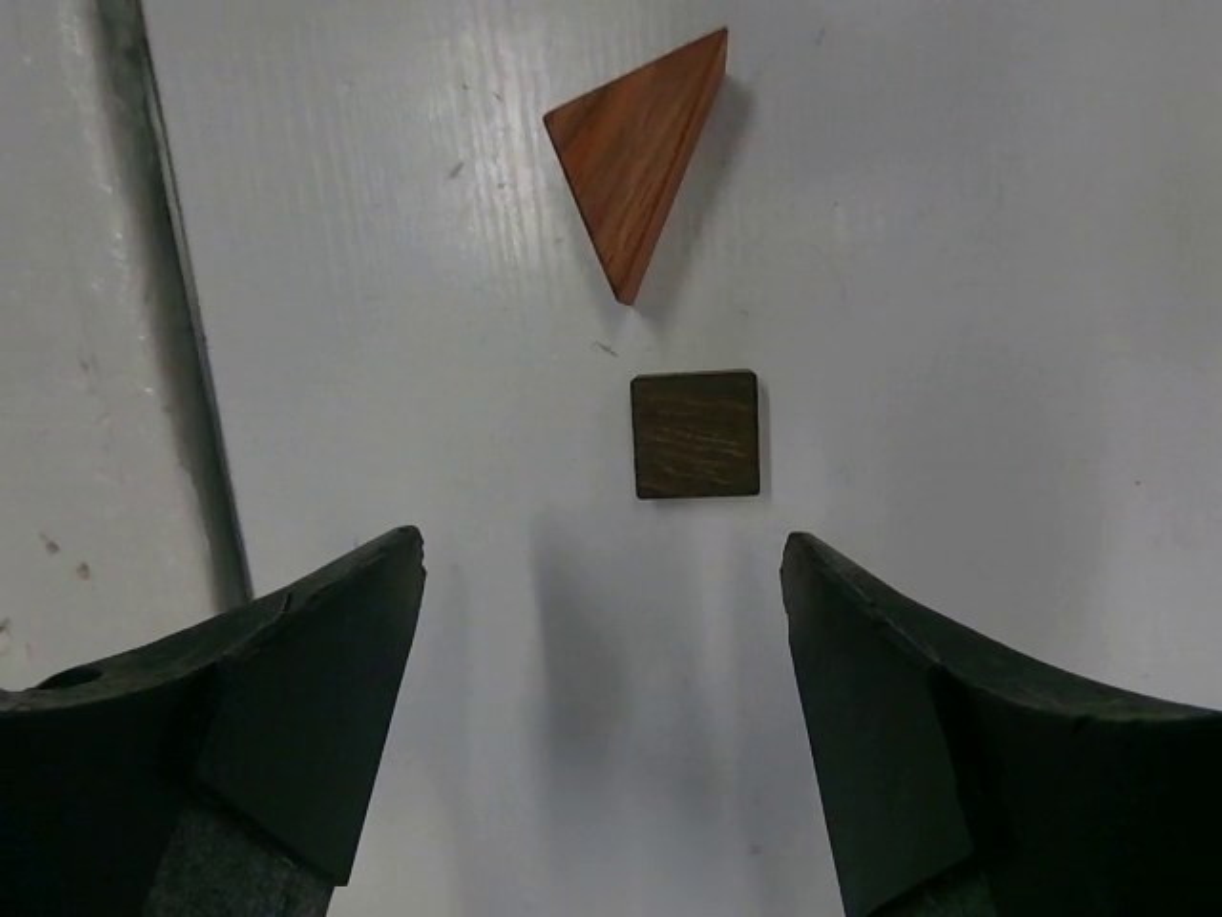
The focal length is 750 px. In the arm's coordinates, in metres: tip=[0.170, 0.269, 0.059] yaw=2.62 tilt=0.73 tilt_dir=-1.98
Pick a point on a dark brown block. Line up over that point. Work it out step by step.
Dark brown block: at (694, 419)
Spot straight below the gripper: (627, 496)
Error right in the image ~ 0.018 m
Error up in the image ~ 0.022 m
Image right, in the arm's axes = (cos(yaw), sin(yaw)) = (cos(2.62), sin(2.62)) = (-0.867, 0.498)
Image up, in the arm's axes = (-sin(yaw), cos(yaw)) = (-0.498, -0.867)
Move = error right * image right + error up * image up = 0.018 * (-0.867, 0.498) + 0.022 * (-0.498, -0.867) = (-0.027, -0.010) m
Target = tip + move = (0.170, 0.269) + (-0.027, -0.010) = (0.143, 0.259) m
Distance to move = sqrt((-0.027)**2 + (-0.010)**2) = 0.029 m
Lined up already (within 0.02 m)? 0.029 >= 0.02, so no
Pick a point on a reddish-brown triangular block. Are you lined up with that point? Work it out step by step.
Reddish-brown triangular block: at (625, 138)
Spot straight below the gripper: (627, 496)
Error right in the image ~ 0.004 m
Error up in the image ~ 0.082 m
Image right, in the arm's axes = (cos(yaw), sin(yaw)) = (cos(2.62), sin(2.62)) = (-0.867, 0.498)
Image up, in the arm's axes = (-sin(yaw), cos(yaw)) = (-0.498, -0.867)
Move = error right * image right + error up * image up = 0.004 * (-0.867, 0.498) + 0.082 * (-0.498, -0.867) = (-0.044, -0.069) m
Target = tip + move = (0.170, 0.269) + (-0.044, -0.069) = (0.126, 0.200) m
Distance to move = sqrt((-0.044)**2 + (-0.069)**2) = 0.082 m
Lined up (within 0.02 m)? 0.082 >= 0.02, so no
